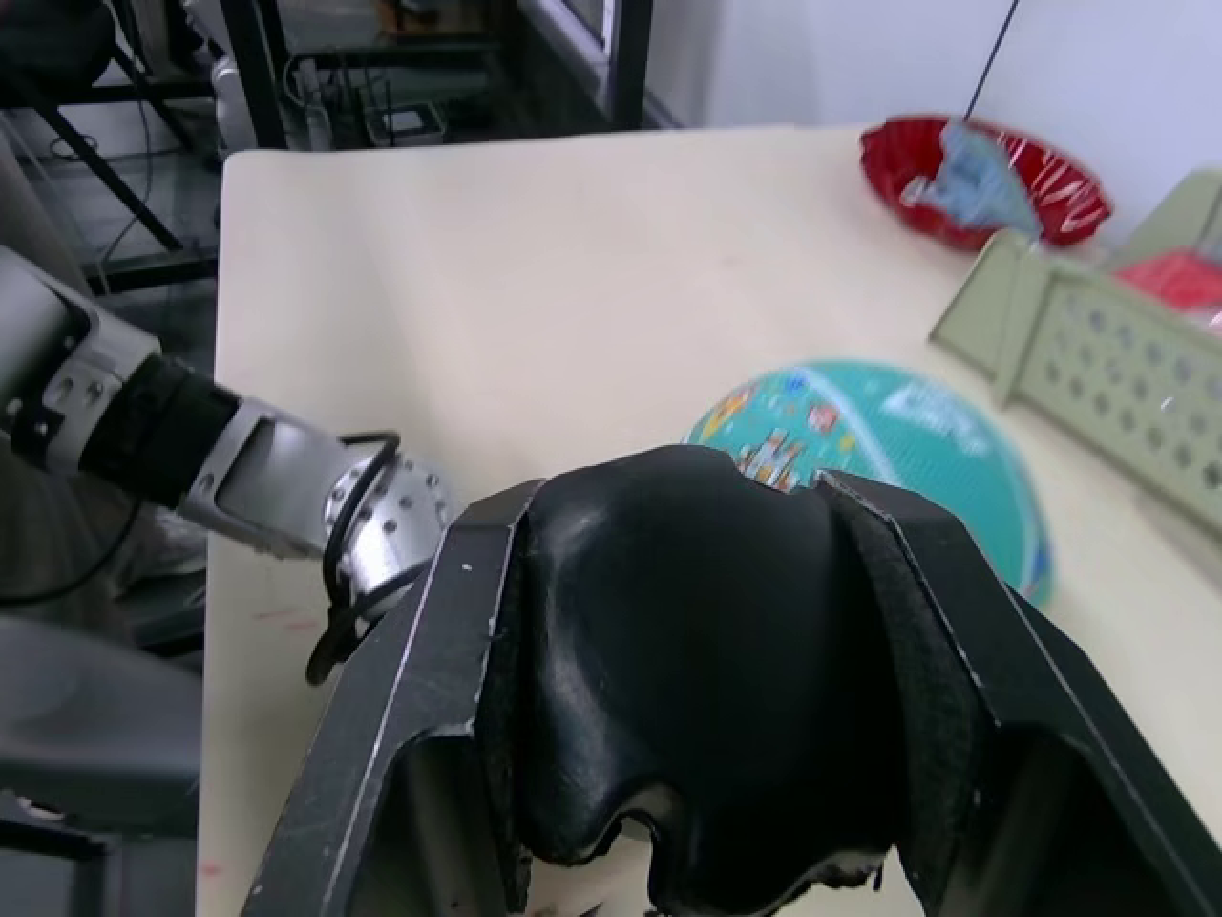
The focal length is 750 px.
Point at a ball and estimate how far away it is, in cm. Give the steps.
Pixel: (875, 421)
Endpoints: (743, 386), (1042, 518)
Span in the image = √((1042 - 743)² + (518 - 386)²) = 327 px
True span ≈ 12.8 cm
Depth = focal length · true span / span in the image = 750 · 12.8 / 327 = 29.4 cm
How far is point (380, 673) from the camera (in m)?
0.062
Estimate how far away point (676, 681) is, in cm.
6.8
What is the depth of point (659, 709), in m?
0.067
